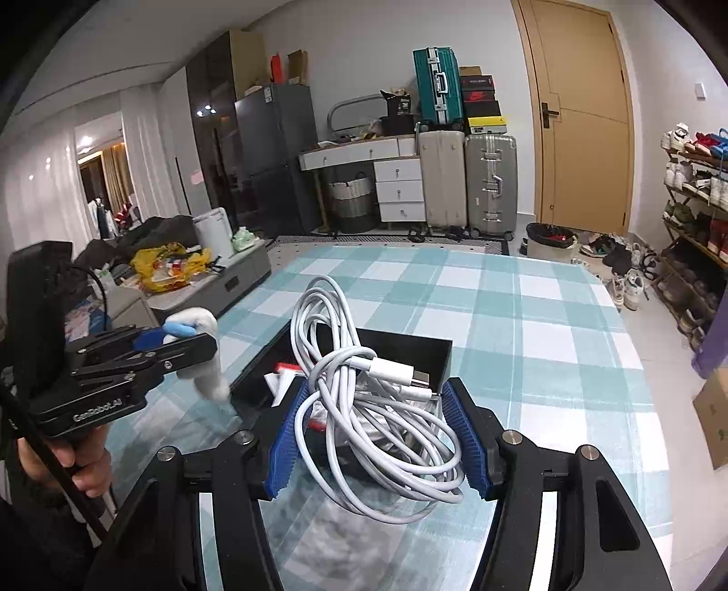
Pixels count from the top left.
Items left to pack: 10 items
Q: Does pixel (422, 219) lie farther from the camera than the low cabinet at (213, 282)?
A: Yes
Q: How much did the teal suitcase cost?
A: I can't tell the suitcase's price from the photo.
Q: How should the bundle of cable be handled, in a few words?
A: Grip the whole bundle, avoiding loose loops.
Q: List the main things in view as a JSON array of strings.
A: ["coiled cable", "black box", "checked tablecloth", "grippers", "suitcases", "white drawers", "desk", "door", "shoe rack", "shoes", "curtains", "cardboard box"]
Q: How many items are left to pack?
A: There are 10 items left to pack.
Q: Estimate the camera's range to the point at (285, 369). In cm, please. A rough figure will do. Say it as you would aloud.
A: Twenty-five centimetres
